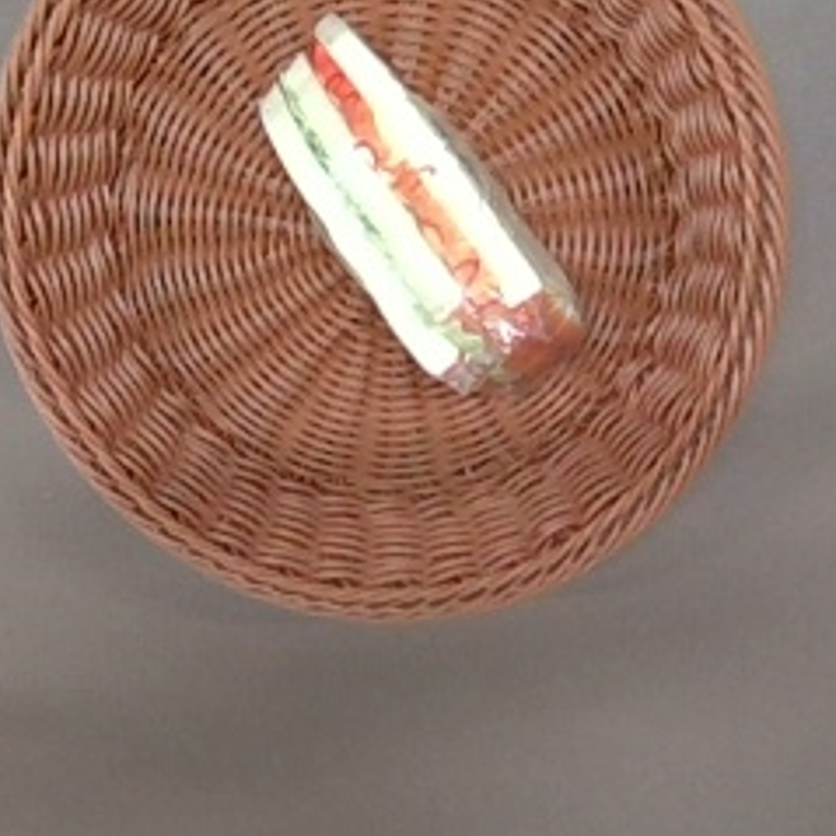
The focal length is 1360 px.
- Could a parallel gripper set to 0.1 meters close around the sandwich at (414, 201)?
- Yes
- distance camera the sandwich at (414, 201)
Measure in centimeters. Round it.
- It's roughly 45 centimeters from the lens.
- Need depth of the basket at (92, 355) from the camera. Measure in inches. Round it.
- 21 inches from the camera.
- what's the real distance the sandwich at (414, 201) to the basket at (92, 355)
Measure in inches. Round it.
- approx 6 inches
